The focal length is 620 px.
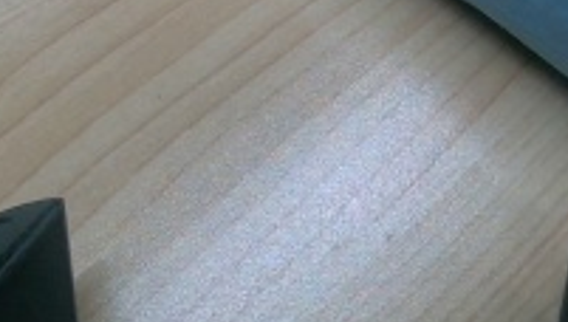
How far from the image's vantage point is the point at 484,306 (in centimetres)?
10.4

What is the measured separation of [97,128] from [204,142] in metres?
0.022

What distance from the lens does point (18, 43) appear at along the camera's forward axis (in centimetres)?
13.2

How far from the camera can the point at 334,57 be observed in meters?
0.132

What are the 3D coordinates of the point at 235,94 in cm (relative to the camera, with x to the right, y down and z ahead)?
(-1.0, -1.3, 12.6)

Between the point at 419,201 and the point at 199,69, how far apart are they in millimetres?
53

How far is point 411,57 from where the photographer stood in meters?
0.132

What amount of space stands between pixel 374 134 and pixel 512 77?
33mm

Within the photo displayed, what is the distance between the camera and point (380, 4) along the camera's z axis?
0.140 meters

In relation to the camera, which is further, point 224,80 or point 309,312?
point 224,80

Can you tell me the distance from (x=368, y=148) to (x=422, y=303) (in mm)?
32

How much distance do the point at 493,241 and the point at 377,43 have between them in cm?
4.9

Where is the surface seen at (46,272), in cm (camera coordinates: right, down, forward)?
(-3.2, 1.5, 8.1)

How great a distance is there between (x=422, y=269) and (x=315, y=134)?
34 millimetres

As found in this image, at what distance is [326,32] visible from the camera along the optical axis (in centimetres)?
13.6

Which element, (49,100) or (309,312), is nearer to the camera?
(309,312)

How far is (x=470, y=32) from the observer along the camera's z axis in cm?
13.7

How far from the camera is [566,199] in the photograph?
0.378 ft

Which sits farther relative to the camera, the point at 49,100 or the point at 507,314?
the point at 49,100

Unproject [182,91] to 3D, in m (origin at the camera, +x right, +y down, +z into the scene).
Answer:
(-0.021, -0.014, 0.126)

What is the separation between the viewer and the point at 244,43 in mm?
133
